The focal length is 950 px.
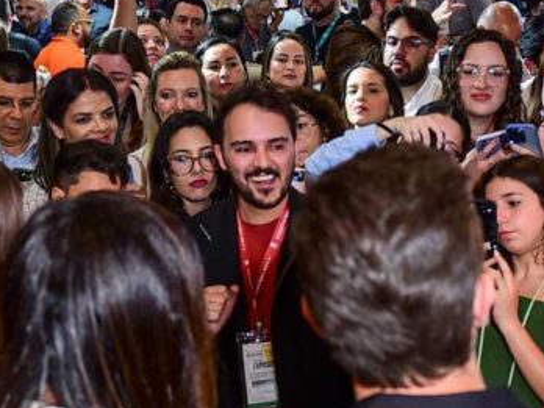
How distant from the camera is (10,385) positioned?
45.6 inches

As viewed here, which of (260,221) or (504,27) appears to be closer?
(260,221)

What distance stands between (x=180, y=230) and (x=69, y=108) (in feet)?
6.52

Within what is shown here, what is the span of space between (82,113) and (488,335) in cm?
160

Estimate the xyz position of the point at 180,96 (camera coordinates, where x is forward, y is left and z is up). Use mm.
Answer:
(3698, 356, 420)

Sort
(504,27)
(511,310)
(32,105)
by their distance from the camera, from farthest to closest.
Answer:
(504,27), (32,105), (511,310)

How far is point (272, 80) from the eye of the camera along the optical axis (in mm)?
4243

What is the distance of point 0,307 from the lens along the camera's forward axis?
4.12 ft

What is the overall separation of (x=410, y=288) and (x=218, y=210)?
1556 millimetres

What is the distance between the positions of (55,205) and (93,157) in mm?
1516

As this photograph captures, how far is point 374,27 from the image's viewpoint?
5791 mm

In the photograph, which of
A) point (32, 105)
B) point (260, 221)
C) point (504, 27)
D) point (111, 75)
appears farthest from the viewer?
point (504, 27)

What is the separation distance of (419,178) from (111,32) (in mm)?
3551

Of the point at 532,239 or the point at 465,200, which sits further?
the point at 532,239

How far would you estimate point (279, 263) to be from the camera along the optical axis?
2401mm

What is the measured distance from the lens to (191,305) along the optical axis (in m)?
1.22

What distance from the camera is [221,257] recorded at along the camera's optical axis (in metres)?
2.50

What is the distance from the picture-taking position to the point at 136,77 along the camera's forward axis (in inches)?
171

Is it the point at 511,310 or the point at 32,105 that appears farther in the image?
the point at 32,105

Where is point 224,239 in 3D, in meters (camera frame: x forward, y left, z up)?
(2.51, 0.13, -0.10)

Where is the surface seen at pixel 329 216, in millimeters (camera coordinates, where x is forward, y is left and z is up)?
(1131, -68, -15)

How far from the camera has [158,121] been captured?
3.80 metres

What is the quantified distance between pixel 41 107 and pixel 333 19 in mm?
2921
